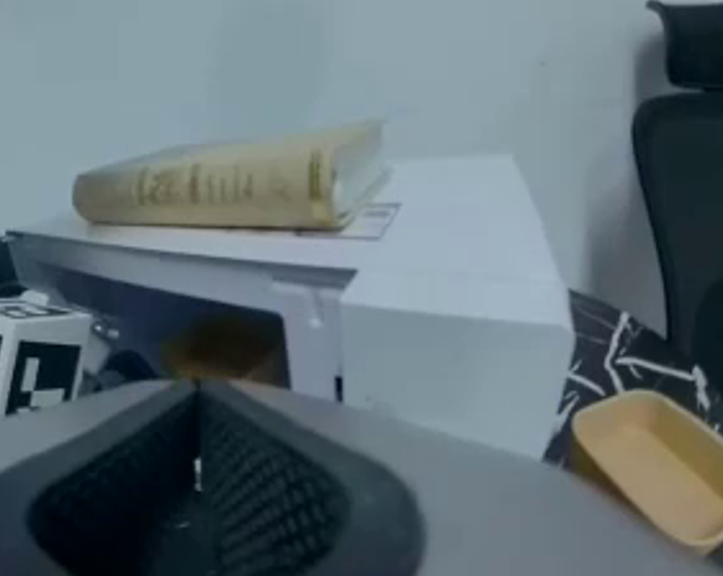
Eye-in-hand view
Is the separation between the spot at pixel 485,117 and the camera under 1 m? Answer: Yes.
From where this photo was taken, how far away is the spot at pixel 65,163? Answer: About 0.830 m.
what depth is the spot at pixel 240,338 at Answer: About 0.415 m.
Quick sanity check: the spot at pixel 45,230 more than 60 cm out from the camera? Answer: No.
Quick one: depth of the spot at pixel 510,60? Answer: About 0.653 m.
